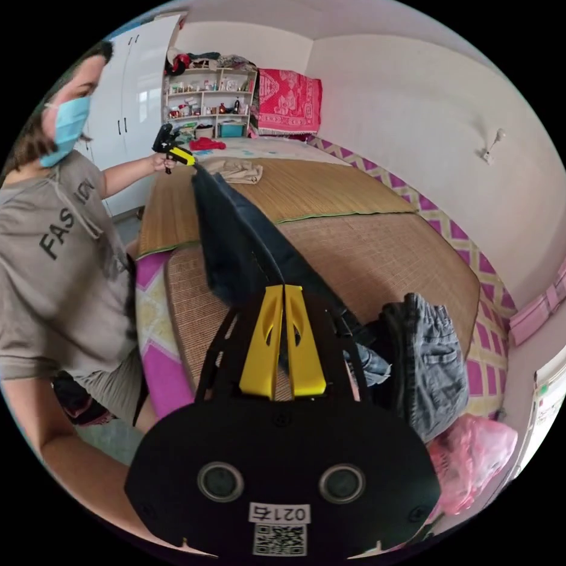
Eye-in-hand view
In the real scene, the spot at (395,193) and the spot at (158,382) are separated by 2.24m, point to point.
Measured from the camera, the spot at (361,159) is 1.70m away.
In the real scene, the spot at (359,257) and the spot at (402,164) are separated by 1.66m, point to point.
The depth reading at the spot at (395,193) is 1.46m.
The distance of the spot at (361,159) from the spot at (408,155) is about 0.64m.
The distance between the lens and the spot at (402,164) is 1.30m.
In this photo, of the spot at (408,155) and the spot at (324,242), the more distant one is the spot at (408,155).
